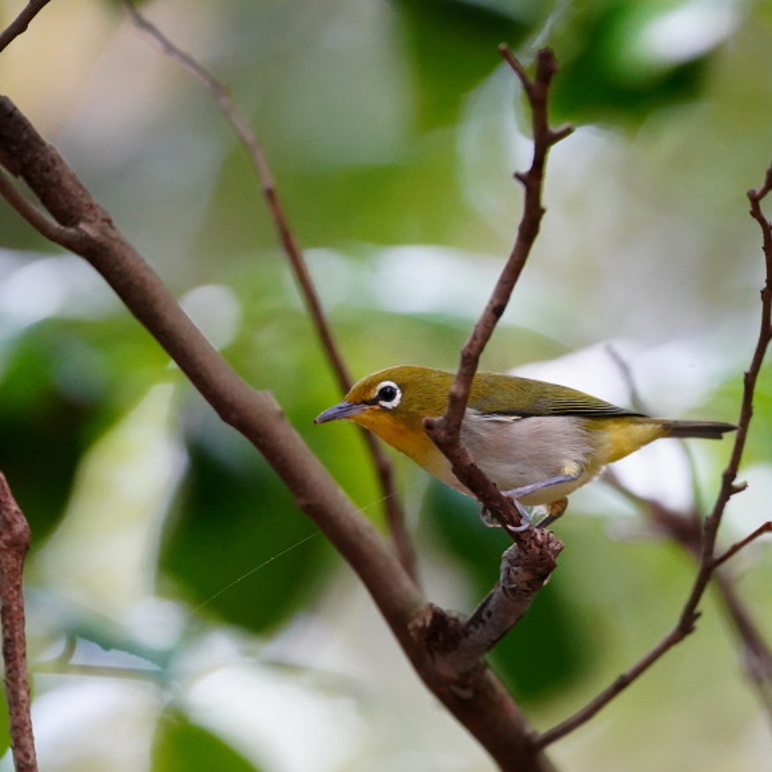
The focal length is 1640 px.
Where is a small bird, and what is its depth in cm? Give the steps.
Location: (510, 429)
Opposite edges: (322, 413), (734, 429)
Apparent size = sqrt((734 - 322)^2 + (429 - 413)^2) = 412 px
True size ≈ 11.8 cm
Distance = focal length * true size / apparent size = 1640 * 11.8 / 412 = 47.0 cm
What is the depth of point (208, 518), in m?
0.538
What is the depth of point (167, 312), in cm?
43.1
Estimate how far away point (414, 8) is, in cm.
65.3
